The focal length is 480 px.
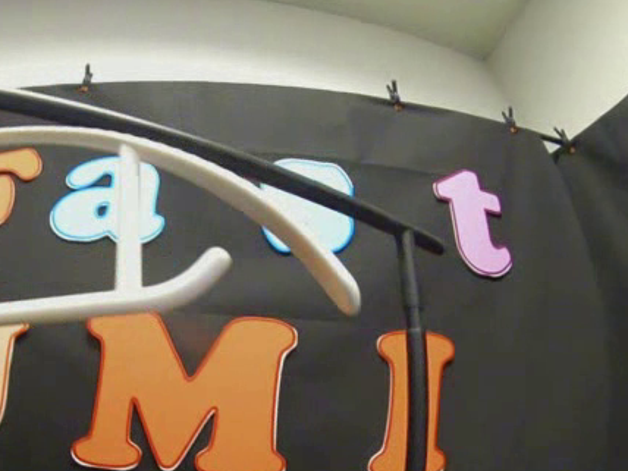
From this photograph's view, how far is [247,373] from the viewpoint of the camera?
77.8 cm

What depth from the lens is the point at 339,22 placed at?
2069 mm

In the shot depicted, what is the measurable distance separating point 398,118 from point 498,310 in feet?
1.73

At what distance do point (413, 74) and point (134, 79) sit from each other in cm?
135.3

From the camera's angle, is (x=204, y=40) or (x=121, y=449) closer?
(x=121, y=449)

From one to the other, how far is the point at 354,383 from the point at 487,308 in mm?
337

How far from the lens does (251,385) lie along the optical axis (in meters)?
0.77

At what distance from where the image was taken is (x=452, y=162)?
1069 mm

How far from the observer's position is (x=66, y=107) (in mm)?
250

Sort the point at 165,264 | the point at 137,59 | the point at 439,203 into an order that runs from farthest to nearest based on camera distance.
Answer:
1. the point at 137,59
2. the point at 439,203
3. the point at 165,264

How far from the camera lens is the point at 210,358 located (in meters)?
0.78

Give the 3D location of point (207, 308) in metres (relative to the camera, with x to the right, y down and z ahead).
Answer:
(-0.189, 0.148, 0.814)

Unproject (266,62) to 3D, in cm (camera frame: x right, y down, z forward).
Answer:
(-11.8, -75.5, 173.3)

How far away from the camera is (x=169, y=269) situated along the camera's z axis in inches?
32.68

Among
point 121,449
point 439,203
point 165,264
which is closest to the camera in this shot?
point 121,449

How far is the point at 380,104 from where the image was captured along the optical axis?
112.7cm

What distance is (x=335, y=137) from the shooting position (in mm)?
1037

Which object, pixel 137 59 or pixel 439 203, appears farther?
pixel 137 59

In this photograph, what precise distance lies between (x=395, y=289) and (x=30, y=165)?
81.4cm

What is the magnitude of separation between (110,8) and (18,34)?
471mm

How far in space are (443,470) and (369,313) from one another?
0.36 meters

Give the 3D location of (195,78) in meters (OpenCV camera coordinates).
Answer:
(-0.252, -0.447, 1.100)

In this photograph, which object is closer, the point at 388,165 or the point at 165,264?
the point at 165,264
